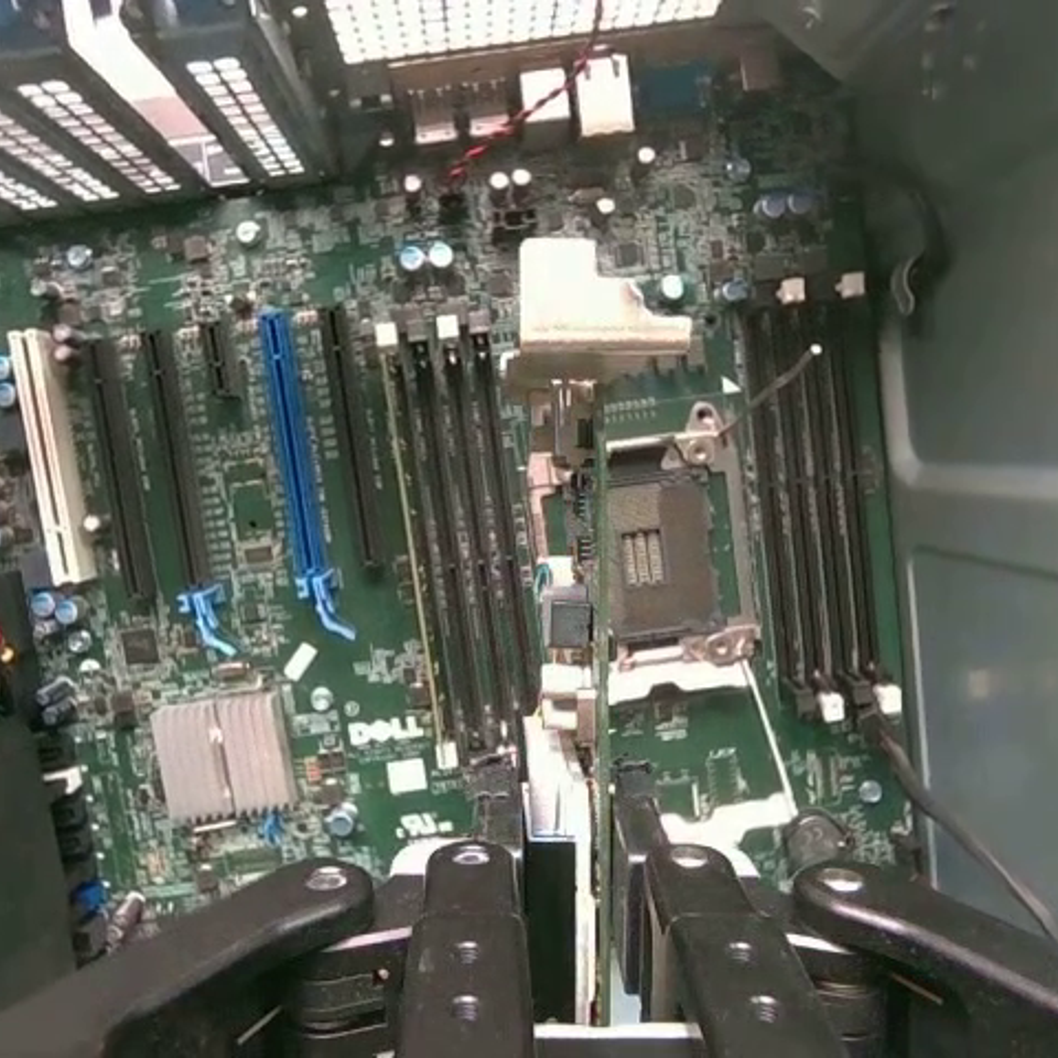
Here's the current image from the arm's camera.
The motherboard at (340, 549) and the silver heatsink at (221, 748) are 3.2 inches apart.
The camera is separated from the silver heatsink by 12.0 inches.
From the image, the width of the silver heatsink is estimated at 1.7 inches.
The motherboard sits 12.1 inches from the camera.
